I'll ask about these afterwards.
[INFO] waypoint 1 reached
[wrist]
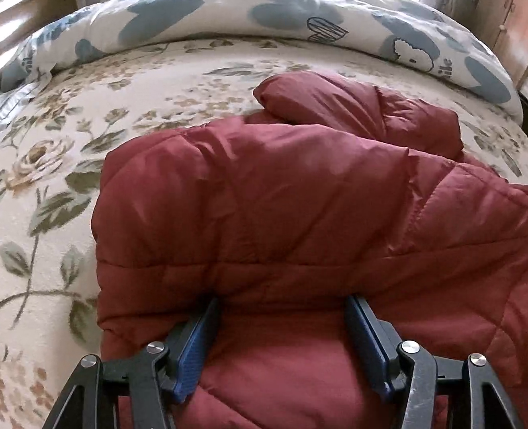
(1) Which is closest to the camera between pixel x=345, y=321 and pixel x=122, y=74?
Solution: Pixel x=345, y=321.
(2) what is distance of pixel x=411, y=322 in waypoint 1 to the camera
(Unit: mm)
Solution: ~95 mm.
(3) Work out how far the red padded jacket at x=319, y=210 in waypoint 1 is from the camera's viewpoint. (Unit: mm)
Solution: ~100 mm.
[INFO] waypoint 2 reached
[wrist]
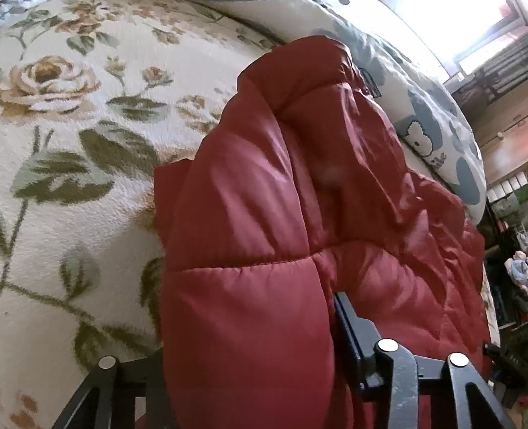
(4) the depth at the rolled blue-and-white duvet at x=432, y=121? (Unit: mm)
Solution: ~628 mm.
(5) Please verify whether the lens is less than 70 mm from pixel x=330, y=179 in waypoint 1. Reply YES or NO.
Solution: NO.
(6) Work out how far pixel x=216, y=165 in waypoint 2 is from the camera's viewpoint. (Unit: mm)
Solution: ~92 mm.
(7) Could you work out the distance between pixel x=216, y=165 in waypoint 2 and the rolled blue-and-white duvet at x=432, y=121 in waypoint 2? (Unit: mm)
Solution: ~813 mm.
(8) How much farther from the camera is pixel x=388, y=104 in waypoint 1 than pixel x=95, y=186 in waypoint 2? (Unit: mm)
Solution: 69 mm.
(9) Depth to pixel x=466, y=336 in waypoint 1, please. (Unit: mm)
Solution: ~79 mm.
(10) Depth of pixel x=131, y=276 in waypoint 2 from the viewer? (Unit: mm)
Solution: ~142 mm.
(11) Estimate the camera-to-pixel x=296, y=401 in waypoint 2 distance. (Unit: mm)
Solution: ~61 mm.
